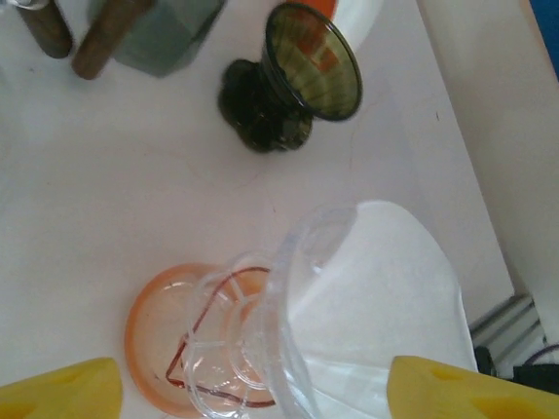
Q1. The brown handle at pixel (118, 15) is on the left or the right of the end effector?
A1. left

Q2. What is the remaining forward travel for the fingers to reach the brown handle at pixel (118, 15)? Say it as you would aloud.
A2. one hundred seventy-nine millimetres

